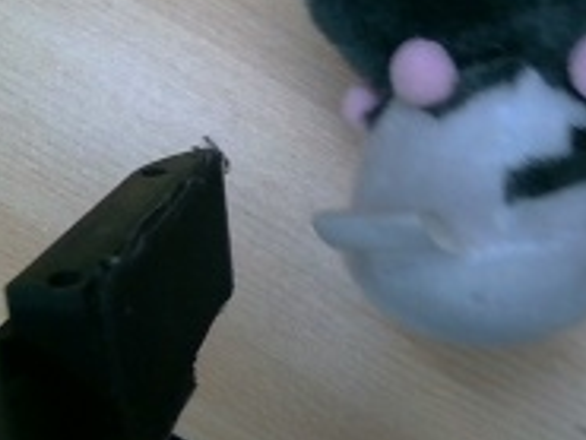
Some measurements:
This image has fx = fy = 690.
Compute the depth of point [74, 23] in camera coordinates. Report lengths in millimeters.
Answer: 169 millimeters
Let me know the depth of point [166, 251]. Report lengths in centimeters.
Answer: 8.4 centimeters
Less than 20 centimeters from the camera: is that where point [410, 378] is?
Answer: yes
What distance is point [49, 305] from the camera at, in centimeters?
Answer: 7.1 centimeters
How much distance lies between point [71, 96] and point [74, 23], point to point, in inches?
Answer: 0.7 inches
